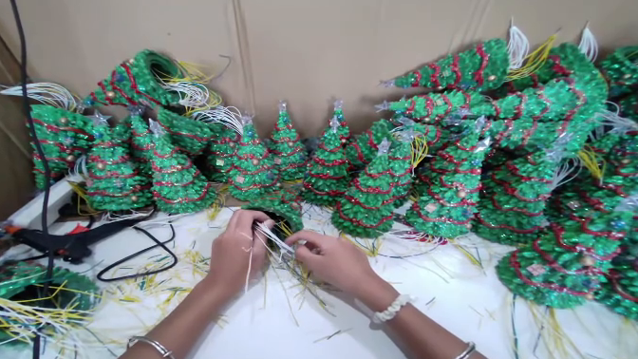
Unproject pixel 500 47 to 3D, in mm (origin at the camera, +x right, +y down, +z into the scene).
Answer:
(280, -269, 500)

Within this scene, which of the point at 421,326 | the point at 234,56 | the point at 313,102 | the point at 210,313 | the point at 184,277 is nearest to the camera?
the point at 421,326

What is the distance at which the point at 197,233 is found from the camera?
0.458 m

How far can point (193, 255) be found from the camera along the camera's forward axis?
41.7 cm

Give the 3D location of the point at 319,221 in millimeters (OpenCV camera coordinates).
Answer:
(-1, 96, 499)

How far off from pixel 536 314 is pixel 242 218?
387mm

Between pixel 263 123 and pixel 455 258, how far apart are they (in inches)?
18.38

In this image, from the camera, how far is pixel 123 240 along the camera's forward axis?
0.440 metres

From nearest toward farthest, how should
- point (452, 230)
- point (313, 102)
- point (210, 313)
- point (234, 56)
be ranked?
point (210, 313), point (452, 230), point (234, 56), point (313, 102)

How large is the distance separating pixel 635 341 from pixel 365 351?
298 mm

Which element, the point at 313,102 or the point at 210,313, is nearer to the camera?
the point at 210,313

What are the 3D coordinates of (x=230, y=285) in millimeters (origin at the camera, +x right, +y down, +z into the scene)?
(-102, 161, 323)

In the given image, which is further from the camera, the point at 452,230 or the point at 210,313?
the point at 452,230

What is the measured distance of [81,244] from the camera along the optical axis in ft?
1.331

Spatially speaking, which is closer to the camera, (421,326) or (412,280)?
(421,326)

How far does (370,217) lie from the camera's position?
44.2 centimetres

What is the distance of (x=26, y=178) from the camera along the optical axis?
47.0 centimetres

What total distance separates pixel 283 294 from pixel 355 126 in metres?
0.467

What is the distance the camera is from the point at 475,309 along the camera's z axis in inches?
13.92

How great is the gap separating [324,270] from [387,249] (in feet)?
0.478

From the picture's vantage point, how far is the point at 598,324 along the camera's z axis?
342 millimetres

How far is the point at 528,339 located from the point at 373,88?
1.799ft

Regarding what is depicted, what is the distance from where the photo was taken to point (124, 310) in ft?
1.084
